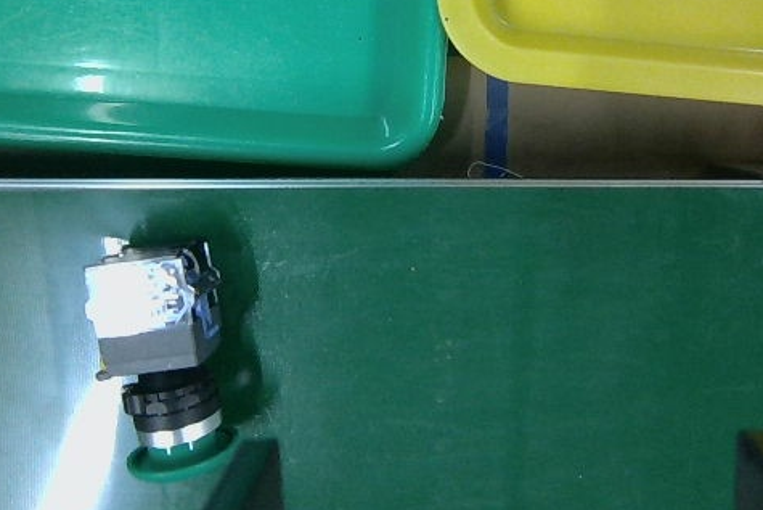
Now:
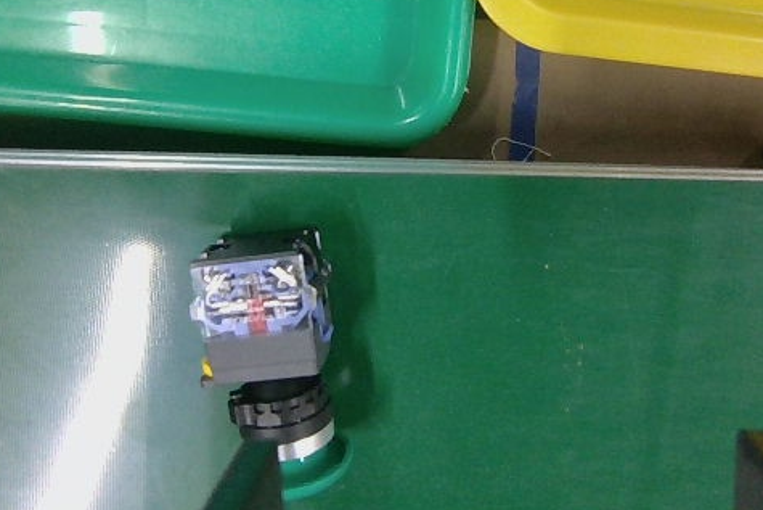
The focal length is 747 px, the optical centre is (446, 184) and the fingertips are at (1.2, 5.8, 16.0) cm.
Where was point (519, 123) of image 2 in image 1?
[491, 147]
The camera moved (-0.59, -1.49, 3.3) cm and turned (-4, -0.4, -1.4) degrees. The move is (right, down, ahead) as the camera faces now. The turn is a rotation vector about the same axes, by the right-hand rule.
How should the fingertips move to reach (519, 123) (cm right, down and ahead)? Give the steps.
Match in image 1: (491, 147)
Lens distortion: small
Corrected for the turn = (491, 147) rotated by (4, 0.4, 1.4) degrees = (498, 96)
Disparity in y = 96 - 123 = -27 px
Pixels from centre = 96 - 184 = -88 px
Depth = (focal length * move down - pixels from centre * move ahead) / disparity = (747 * (-1.49) - (-88) * 3.3) / (-27) = (-1113.03 - (-290.4)) / (-27) = -822.63 / (-27) = 30.5 cm
Right of the camera = (x - centre x) * depth / focal length = (519 - 446) * 30.5 / 747 = 3.0 cm
Down from the camera = (y - centre y) * depth / focal length = (123 - 184) * 30.5 / 747 = -2.5 cm
Offset = (right, down, depth) - fingertips = (3.0, -2.5, 30.5) - (1.2, 5.8, 16.0) = (1.8, -8.3, 14.5) cm
Between the fingers? no
